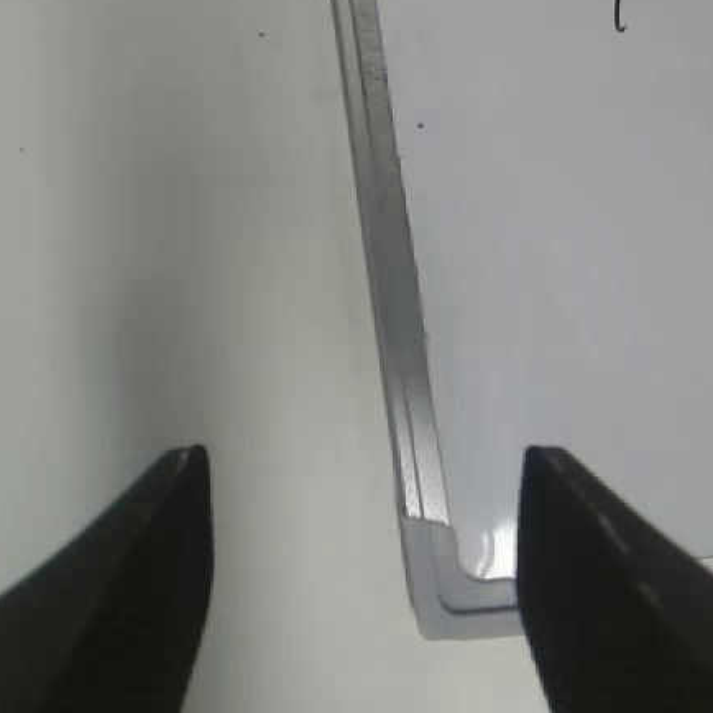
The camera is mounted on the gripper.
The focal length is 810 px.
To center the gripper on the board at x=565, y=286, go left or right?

Right

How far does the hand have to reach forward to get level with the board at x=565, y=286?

0.210 meters

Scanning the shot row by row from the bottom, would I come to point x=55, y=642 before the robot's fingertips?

Yes

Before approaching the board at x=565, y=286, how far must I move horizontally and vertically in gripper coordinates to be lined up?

Right: 0.090 meters, down: 0.040 meters

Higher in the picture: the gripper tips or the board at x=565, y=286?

The board at x=565, y=286

